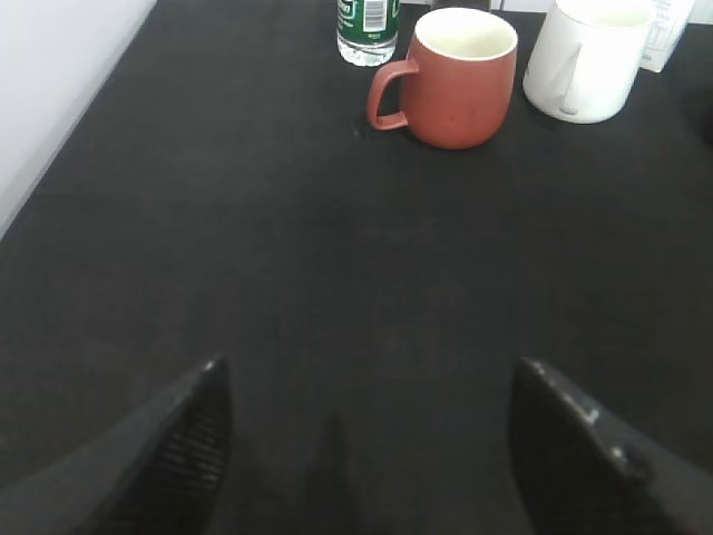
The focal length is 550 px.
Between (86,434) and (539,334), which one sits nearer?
(86,434)

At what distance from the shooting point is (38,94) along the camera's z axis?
1.534 ft

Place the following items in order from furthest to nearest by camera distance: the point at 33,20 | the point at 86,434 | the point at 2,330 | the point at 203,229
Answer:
the point at 33,20 → the point at 203,229 → the point at 2,330 → the point at 86,434

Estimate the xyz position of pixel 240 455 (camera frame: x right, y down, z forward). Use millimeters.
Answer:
(-59, 105, 281)

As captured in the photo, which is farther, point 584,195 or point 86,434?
point 584,195

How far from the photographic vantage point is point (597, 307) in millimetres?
351

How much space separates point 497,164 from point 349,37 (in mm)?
189

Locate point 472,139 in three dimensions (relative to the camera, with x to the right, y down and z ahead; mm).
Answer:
(93, -87, 438)

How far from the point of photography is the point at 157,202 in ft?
1.31

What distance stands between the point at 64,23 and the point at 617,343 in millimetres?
513

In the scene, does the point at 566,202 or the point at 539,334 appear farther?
the point at 566,202

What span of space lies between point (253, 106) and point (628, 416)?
368mm

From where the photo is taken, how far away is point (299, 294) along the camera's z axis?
1.143ft

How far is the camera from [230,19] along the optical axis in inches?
22.83

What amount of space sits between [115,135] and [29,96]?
0.08 m

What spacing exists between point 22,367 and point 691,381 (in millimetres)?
379

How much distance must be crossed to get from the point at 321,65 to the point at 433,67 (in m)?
0.16

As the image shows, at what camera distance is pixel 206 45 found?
545 millimetres

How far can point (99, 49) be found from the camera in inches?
21.07

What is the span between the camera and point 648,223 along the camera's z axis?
40.1cm

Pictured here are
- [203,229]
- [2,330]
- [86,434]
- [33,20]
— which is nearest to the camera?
[86,434]

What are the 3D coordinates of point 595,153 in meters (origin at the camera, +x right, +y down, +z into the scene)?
(0.196, -0.079, 0.454)

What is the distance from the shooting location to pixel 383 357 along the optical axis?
1.053 feet
